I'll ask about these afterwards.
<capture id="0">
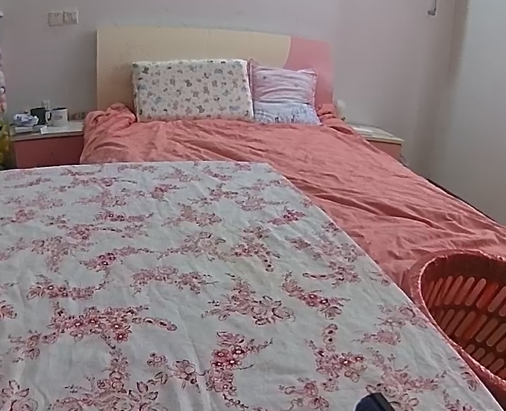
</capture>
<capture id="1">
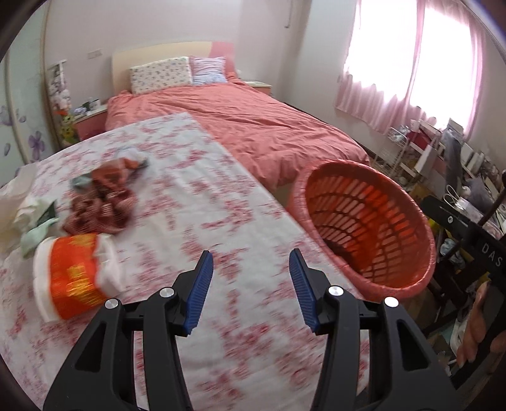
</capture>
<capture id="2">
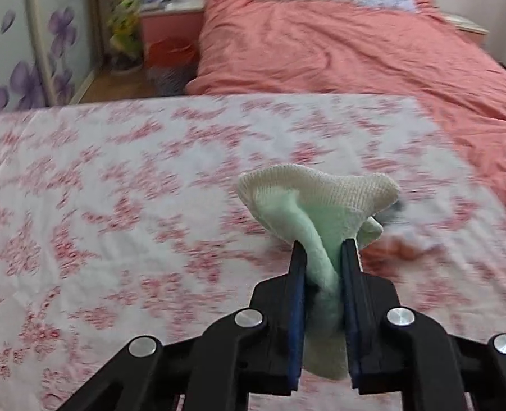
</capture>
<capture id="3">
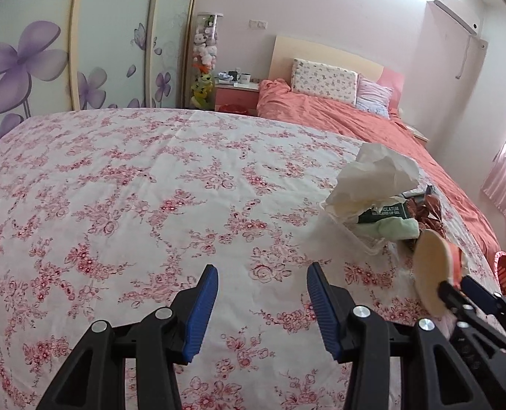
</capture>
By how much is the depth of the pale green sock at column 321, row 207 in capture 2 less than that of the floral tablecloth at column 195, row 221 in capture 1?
7.0 cm
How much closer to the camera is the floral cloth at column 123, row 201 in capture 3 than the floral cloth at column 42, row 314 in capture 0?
6.4 cm
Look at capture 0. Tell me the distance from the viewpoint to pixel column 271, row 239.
about 44.9 cm
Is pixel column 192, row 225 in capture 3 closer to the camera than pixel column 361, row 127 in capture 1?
yep
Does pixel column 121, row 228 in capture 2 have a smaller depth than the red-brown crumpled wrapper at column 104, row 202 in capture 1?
nope
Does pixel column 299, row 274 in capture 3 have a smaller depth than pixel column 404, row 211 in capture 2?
yep
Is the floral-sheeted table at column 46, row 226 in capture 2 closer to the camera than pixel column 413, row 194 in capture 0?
yep
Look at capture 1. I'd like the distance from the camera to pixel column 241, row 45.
about 193.2 cm
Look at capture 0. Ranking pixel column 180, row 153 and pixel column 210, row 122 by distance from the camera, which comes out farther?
pixel column 210, row 122
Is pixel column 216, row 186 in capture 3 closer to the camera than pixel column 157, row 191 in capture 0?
yep
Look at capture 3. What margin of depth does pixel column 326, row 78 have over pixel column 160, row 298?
about 169.7 cm
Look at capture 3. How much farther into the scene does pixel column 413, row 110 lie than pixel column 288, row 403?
about 204.0 cm
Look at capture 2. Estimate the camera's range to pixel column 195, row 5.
about 178.9 cm
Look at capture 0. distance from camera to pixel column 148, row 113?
about 224.3 cm
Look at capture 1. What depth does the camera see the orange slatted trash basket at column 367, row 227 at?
about 39.6 cm
